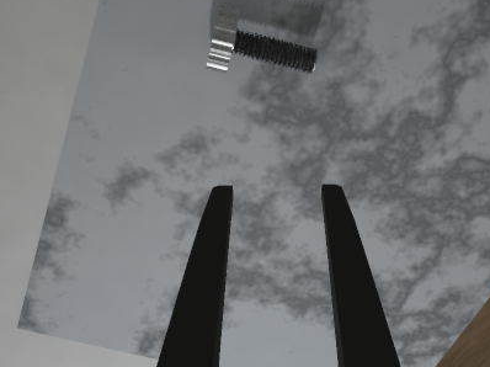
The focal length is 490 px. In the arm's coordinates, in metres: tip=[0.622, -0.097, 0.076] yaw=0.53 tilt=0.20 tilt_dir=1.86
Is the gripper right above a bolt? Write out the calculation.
Bolt: pixel (254, 46)
Spot straight below the gripper: (264, 56)
Error right in the picture ≈ -0.006 m
Error up in the picture ≈ 0.014 m
Picture right, in the arm's axes = (cos(yaw), sin(yaw)) = (cos(0.53), sin(0.53)) = (0.863, 0.506)
Picture up, in the arm's axes = (-sin(yaw), cos(yaw)) = (-0.506, 0.863)
Move = error right × picture right + error up × picture up = -0.006 × (0.863, 0.506) + 0.014 × (-0.506, 0.863) = (-0.012, 0.009) m
Goal = tip + move = (0.622, -0.097) + (-0.012, 0.009) = (0.610, -0.088) m
Distance to move = √((-0.012)² + 0.009²) = 0.015 m
Lined up (within 0.02 m)? 0.015 < 0.02, so yes
